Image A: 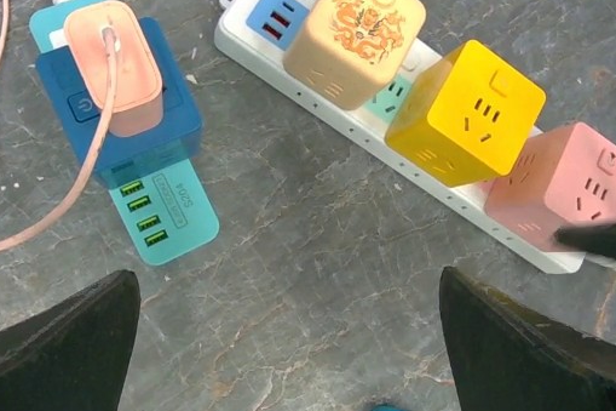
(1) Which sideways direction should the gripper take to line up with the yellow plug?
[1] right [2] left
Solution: 1
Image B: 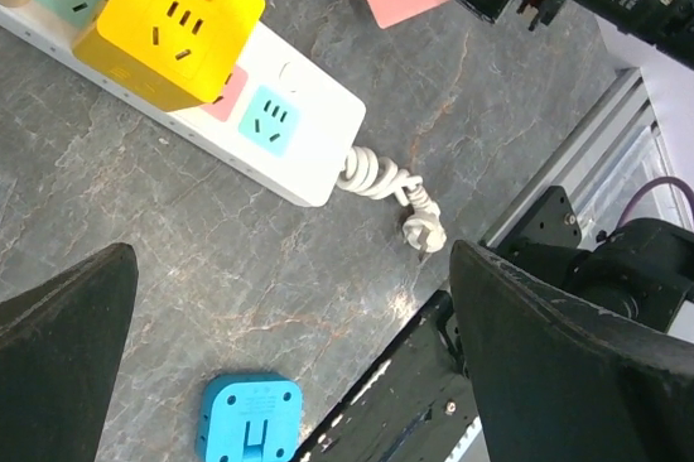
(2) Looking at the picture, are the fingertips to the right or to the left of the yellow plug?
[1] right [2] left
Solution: 1
